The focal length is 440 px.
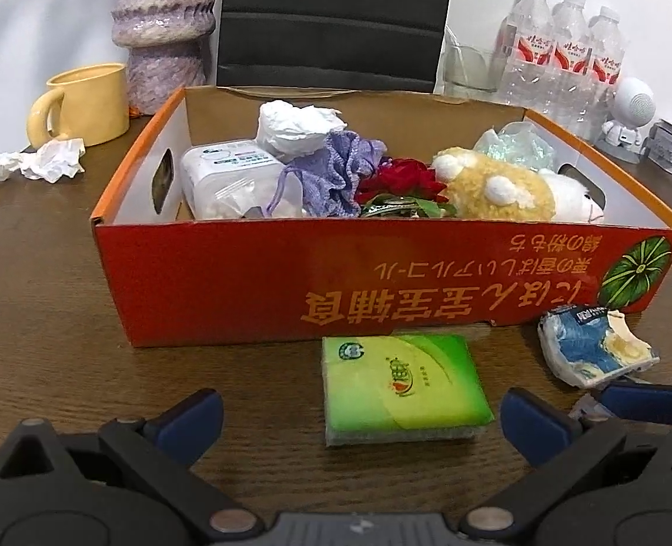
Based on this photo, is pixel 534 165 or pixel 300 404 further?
pixel 534 165

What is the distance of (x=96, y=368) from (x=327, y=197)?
163 mm

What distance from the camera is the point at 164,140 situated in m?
0.276

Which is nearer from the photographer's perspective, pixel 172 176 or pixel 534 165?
pixel 172 176

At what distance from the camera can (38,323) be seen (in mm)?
209

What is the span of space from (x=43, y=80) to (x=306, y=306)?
0.676m

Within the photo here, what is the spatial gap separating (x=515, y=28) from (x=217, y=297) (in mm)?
547

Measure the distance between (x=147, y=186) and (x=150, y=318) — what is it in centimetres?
8.5

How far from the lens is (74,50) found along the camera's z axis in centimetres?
53.3

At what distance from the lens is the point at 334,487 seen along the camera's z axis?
0.155 metres

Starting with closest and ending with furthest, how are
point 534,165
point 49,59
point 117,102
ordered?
point 534,165, point 117,102, point 49,59

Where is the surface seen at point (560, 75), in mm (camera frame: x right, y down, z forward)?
(314, -284, 522)

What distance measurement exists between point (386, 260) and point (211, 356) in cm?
9.5

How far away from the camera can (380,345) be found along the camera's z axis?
190 mm

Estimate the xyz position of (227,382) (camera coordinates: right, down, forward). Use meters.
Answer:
(-0.050, 0.049, 0.192)

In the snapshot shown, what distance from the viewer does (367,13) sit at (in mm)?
434

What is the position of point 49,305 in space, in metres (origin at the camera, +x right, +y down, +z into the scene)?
(-0.171, 0.018, 0.221)

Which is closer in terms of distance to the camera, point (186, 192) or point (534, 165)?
point (186, 192)

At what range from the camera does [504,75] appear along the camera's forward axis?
0.535 m

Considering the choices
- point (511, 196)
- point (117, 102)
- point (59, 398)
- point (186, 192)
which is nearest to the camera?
point (59, 398)

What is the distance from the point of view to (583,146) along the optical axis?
0.318 meters

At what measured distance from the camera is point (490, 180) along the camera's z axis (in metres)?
0.264

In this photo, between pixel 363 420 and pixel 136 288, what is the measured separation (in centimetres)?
11.0
